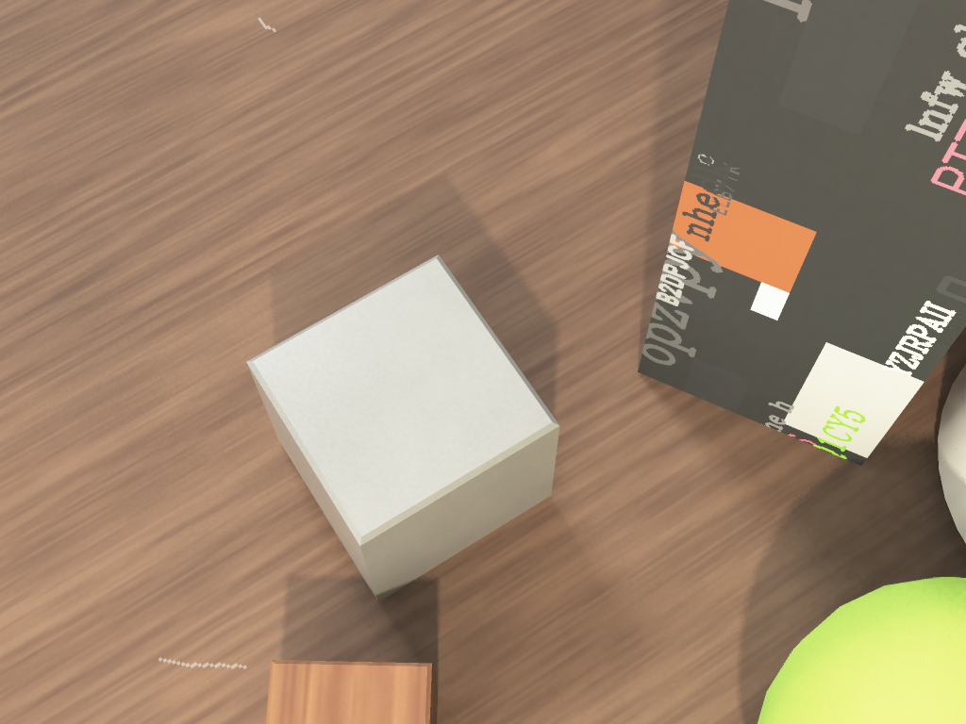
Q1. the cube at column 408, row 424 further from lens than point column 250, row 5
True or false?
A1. false

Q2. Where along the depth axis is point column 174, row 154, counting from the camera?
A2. 350mm

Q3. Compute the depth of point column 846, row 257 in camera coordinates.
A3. 241mm

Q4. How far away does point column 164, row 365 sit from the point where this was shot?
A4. 325mm

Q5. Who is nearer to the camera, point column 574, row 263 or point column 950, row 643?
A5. point column 950, row 643

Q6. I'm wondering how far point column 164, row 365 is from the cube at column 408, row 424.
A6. 86mm

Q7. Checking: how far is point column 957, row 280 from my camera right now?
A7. 232mm

